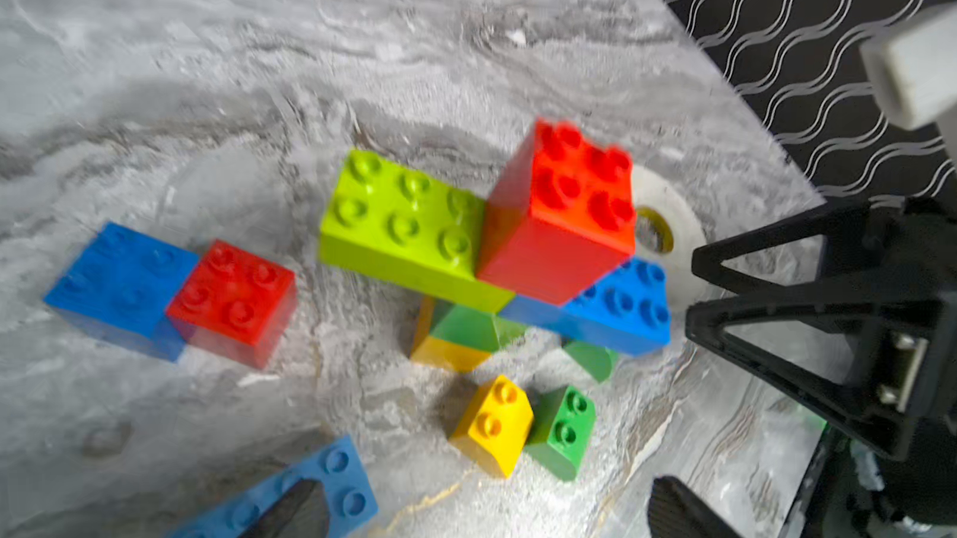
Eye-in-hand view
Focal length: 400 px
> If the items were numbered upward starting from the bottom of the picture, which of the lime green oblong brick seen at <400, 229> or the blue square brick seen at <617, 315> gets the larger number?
the lime green oblong brick
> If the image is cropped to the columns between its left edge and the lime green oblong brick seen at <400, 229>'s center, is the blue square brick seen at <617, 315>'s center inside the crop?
no
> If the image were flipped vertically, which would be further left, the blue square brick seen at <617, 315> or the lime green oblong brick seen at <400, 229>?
the lime green oblong brick
